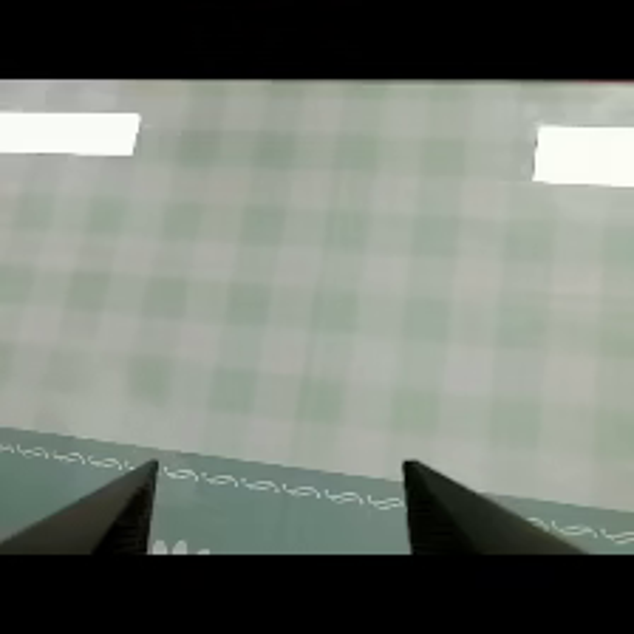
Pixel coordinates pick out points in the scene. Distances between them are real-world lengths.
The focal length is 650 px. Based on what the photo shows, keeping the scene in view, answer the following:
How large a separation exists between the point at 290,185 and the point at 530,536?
50.8 cm

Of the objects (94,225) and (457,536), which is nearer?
(457,536)

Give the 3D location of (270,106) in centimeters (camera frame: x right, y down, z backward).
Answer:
(-0.5, -24.0, -63.2)

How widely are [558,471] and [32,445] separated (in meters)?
0.45

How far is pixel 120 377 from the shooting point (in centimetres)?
58.9

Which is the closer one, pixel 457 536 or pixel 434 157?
pixel 457 536

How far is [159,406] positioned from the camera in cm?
57.5

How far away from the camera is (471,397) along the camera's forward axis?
0.53 m

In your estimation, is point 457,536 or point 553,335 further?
point 553,335

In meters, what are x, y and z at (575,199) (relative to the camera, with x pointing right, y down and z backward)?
(0.255, -0.130, -0.553)

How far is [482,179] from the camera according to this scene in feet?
1.88

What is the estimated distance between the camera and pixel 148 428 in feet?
1.87

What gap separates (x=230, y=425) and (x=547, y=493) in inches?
10.18

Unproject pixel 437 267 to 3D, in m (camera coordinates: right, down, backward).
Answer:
(0.140, -0.074, -0.563)

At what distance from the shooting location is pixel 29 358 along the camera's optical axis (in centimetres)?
61.1

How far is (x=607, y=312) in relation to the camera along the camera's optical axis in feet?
1.73

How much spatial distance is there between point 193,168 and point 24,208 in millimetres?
180

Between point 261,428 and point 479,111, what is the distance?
1.142 feet

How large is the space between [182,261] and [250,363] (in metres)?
0.12

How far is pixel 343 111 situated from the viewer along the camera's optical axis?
0.62m

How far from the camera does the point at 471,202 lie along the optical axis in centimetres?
57.1
